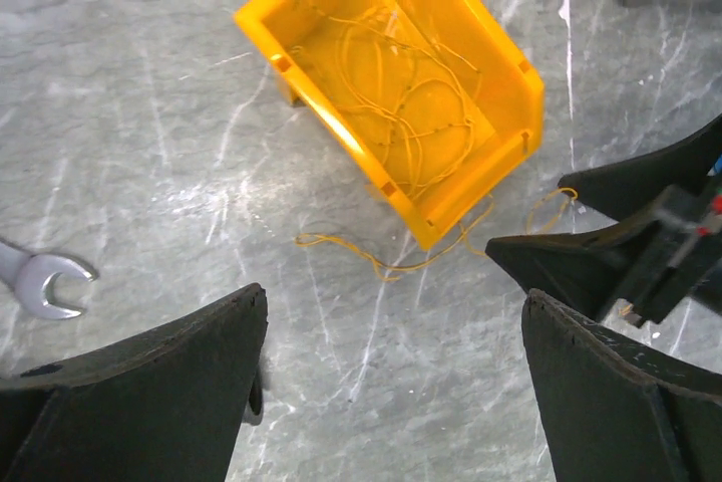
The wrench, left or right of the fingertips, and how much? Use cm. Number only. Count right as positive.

-24.4

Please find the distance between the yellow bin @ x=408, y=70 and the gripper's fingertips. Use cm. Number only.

22.7

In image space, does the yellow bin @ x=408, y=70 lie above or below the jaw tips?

above

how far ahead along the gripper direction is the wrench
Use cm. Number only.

7.8

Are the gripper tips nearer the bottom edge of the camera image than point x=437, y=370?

no

